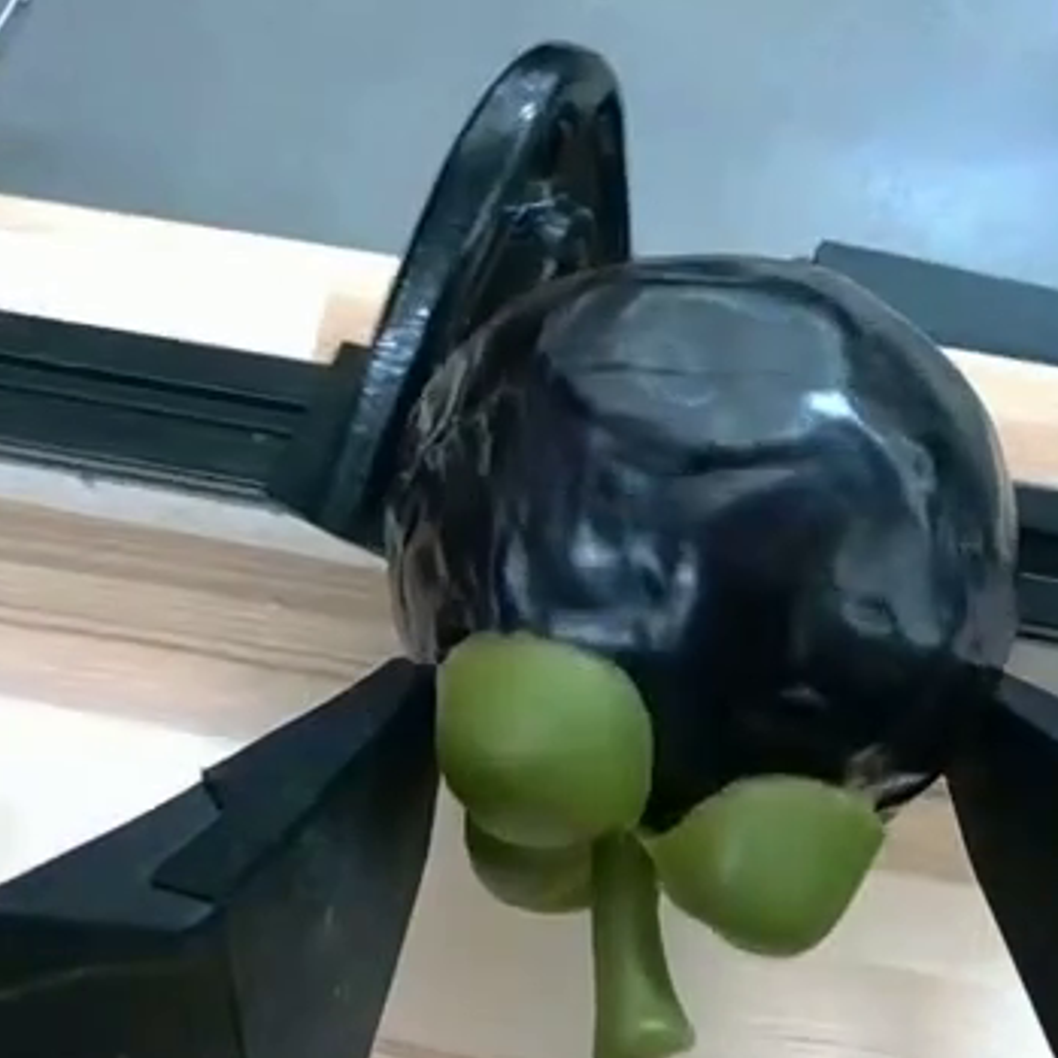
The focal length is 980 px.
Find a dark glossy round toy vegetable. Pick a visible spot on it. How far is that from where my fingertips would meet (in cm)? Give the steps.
Where the fingertips would meet: pixel (712, 710), depth: about 11.0 cm
Dark glossy round toy vegetable: pixel (698, 510), depth: about 8.4 cm
Forward = object depth - fingertip depth = 8.4 - 11.0 = -2.6 cm
Right of the fingertips: about -0.4 cm
Down from the fingertips: about -2.1 cm
Straight-line distance = sqrt(forward^2 + right^2 + down^2) = sqrt((-2.6)^2 + (-0.4)^2 + (-2.1)^2) = 3.4 cm
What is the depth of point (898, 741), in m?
0.087
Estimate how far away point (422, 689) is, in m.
0.096
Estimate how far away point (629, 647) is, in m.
0.085
